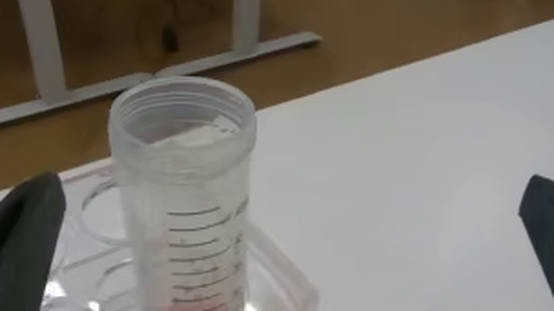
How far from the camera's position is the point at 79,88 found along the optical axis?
5.609 ft

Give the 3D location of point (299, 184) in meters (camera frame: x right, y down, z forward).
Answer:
(0.011, 0.015, 0.291)

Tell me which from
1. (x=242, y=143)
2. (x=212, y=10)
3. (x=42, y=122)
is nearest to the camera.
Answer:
(x=242, y=143)

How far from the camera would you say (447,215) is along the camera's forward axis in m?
0.281

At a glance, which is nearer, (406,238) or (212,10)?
(406,238)

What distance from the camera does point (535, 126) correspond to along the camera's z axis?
0.351 meters

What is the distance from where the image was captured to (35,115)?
1556 millimetres

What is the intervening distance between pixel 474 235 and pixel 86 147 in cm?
133.1

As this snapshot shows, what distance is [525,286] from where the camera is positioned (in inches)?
9.80

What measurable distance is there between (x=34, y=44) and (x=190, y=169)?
1.501 m

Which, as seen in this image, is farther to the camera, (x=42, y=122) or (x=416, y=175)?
(x=42, y=122)

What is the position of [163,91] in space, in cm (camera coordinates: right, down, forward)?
(-2.3, -1.3, 12.0)

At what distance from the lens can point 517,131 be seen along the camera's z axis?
13.53 inches

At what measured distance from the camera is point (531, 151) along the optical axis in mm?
329

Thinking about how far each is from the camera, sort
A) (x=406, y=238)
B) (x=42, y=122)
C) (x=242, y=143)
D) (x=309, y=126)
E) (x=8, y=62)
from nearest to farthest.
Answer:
(x=242, y=143), (x=406, y=238), (x=309, y=126), (x=42, y=122), (x=8, y=62)

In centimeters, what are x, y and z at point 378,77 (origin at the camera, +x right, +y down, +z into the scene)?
(6.3, -4.9, 38.3)

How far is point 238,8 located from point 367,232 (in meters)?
1.589

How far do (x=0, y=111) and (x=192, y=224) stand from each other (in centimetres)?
158.0

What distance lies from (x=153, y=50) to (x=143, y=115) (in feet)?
6.142

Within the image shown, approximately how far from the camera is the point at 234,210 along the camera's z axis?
0.397ft

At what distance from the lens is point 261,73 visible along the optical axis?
1832 mm

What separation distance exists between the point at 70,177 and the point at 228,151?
0.615ft

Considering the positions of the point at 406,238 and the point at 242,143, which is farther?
the point at 406,238
